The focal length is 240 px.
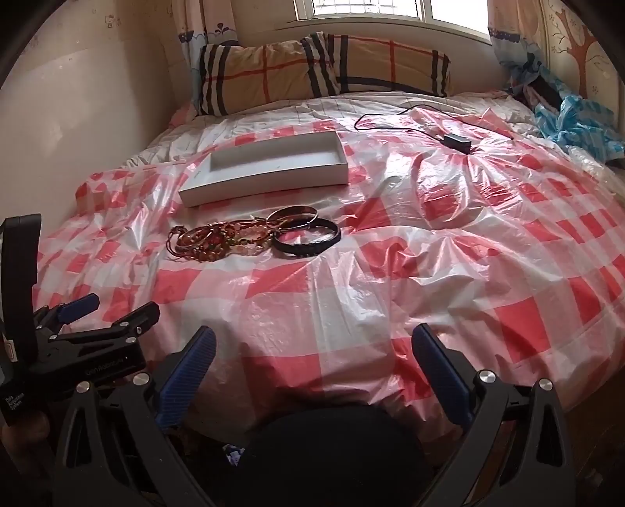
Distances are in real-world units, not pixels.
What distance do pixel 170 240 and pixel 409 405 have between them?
1.142 ft

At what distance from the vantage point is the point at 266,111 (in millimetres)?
836

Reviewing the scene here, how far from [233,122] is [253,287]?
894 millimetres

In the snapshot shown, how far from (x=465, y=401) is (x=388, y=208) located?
26.9cm

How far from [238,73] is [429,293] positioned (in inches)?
43.87

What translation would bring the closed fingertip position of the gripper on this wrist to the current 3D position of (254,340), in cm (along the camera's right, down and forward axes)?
(-4.3, 1.9, 3.1)

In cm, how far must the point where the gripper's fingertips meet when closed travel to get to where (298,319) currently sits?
4.9

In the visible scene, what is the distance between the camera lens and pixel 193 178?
406mm

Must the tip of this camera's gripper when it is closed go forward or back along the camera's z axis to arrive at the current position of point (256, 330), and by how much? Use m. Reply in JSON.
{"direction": "forward", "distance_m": 0.037}

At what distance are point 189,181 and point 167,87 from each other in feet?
3.681

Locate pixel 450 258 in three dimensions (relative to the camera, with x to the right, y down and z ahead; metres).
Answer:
(0.134, -0.003, 0.210)

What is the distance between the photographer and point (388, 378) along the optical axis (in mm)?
149

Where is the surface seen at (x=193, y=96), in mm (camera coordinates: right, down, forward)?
(-569, -782, 830)

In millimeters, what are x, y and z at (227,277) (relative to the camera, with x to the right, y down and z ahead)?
(-83, 16, 220)

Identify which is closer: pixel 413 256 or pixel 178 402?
pixel 178 402

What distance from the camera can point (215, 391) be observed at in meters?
0.147

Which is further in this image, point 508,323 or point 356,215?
point 356,215

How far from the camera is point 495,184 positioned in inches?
11.58

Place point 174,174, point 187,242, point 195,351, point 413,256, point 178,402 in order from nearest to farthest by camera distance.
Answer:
point 178,402, point 195,351, point 413,256, point 187,242, point 174,174

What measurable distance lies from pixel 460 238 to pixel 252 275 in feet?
0.741

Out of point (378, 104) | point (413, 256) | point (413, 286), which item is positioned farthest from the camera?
point (378, 104)

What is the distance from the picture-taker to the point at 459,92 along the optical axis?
32.06 inches

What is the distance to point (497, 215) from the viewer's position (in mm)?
245

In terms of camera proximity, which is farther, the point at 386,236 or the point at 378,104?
the point at 378,104

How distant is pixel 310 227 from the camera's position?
299mm

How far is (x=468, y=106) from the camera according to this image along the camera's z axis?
2.108 ft

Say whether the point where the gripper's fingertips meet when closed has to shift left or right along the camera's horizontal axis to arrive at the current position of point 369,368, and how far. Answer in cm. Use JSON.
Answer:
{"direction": "right", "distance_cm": 3.7}
